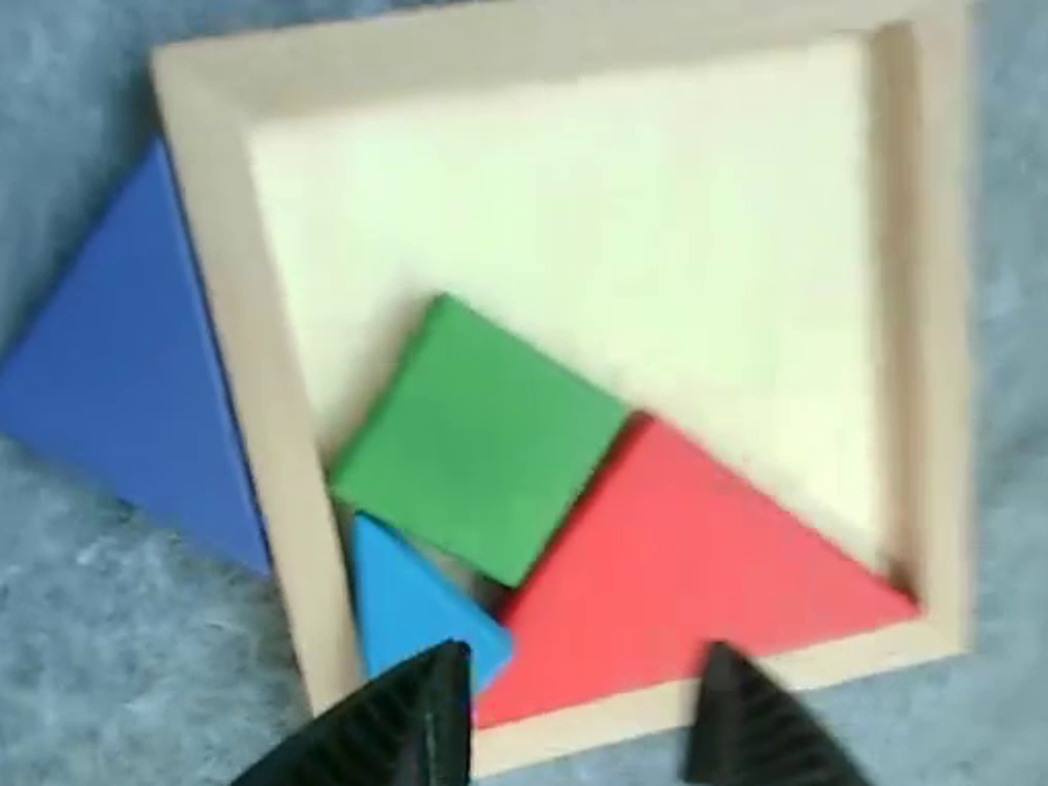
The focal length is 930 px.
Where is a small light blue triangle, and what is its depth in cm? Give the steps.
Position in the image: (419, 607)
Opposite edges: (363, 668), (444, 575)
Span in pixels = sqrt((444 - 363)**2 + (668 - 575)**2) = 123 px
Real span ~ 2.0 cm
Distance = focal length * real span / span in pixels = 930 * 2.0 / 123 = 15.1 cm
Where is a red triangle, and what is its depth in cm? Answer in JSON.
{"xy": [698, 568], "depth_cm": 16.1}
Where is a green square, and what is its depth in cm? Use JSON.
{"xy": [481, 434], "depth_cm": 14.5}
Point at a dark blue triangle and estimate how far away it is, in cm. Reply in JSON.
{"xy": [118, 382], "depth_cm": 13.2}
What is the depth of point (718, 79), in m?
0.147
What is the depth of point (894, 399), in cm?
16.8
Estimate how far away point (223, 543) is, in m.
0.142
